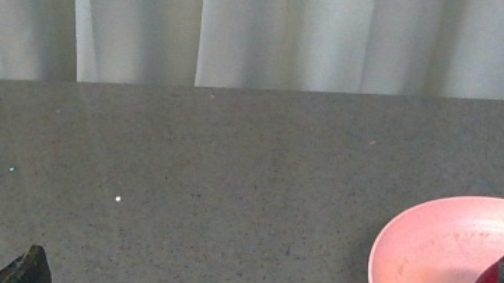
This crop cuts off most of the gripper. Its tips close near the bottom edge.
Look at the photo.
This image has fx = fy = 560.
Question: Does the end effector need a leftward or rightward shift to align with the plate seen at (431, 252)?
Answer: right

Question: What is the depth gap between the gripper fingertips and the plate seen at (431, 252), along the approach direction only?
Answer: about 274 mm

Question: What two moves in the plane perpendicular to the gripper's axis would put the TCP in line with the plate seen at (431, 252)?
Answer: right 166 mm, then down 228 mm

